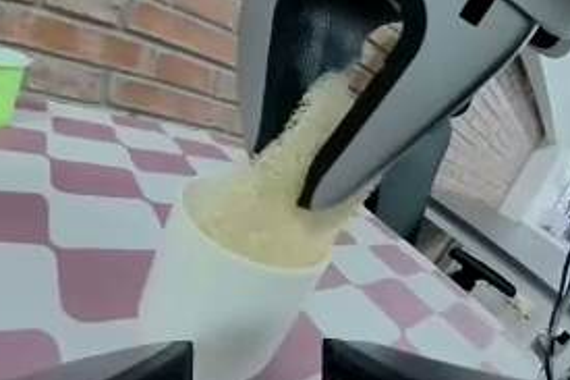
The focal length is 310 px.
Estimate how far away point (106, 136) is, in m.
0.393
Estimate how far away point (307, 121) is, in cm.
12.3
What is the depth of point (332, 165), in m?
0.114
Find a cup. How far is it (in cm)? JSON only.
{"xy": [212, 295], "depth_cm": 12.7}
